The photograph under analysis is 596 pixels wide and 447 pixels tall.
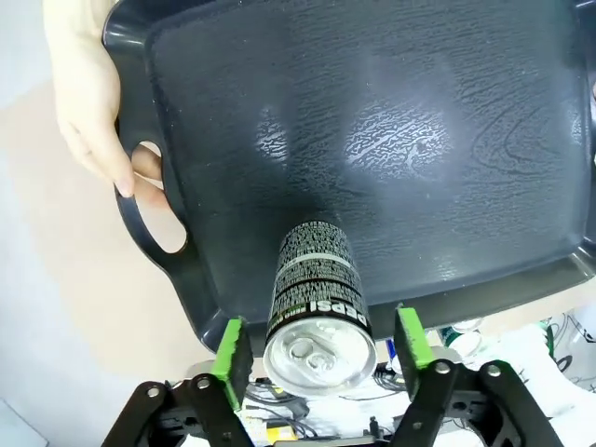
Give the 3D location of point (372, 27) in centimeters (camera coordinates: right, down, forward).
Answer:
(5.1, -13.4, 19.4)

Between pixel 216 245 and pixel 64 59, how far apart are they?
183 millimetres

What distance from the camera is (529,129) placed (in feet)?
0.70

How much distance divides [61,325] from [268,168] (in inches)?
29.45

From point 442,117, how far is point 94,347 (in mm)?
737

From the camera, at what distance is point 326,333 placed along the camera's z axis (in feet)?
0.43

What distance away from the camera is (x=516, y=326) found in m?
0.56

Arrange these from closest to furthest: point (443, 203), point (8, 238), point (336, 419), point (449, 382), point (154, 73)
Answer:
point (449, 382) → point (154, 73) → point (443, 203) → point (8, 238) → point (336, 419)

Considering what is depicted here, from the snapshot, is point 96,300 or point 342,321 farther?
point 96,300

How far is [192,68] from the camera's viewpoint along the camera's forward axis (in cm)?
21.1

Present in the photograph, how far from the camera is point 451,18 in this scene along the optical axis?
18.4 cm

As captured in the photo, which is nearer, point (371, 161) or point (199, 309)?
point (371, 161)

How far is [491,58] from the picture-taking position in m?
0.19

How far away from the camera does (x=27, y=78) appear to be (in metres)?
0.38

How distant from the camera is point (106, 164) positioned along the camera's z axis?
0.19 metres

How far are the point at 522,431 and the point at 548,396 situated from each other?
0.74m

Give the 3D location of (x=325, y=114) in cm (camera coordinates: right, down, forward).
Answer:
(2.0, -7.8, 22.3)

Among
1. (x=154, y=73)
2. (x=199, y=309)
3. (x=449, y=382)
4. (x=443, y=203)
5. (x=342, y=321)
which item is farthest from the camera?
(x=199, y=309)

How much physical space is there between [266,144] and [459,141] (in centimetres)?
14.1

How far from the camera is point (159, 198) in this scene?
0.24 meters

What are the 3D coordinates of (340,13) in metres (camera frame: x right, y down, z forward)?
(0.029, -0.142, 0.191)

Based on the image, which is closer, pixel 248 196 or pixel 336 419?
pixel 248 196

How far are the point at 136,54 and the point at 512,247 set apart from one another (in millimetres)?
338
